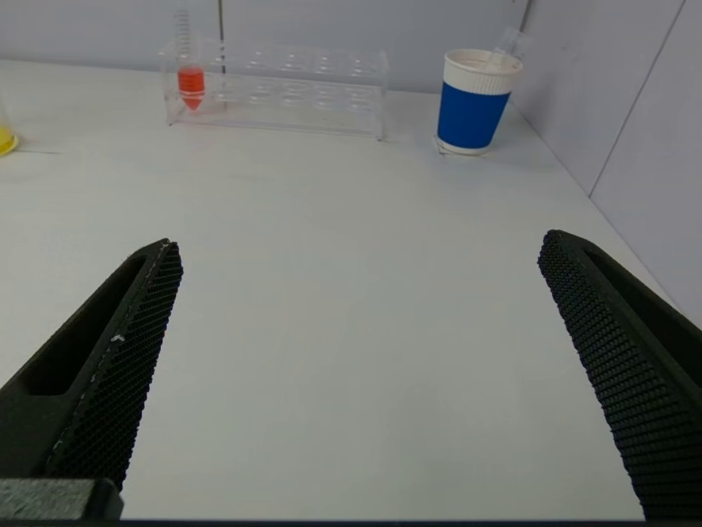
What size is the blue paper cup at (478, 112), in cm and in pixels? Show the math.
Actual span ≈ 11.0 cm
Opposite edges: (474, 154), (484, 51)
Span in the image = √((484 - 474)² + (154 - 51)²) = 103 px
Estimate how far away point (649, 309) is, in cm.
9.5
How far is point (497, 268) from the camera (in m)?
0.358
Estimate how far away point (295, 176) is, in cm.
44.8
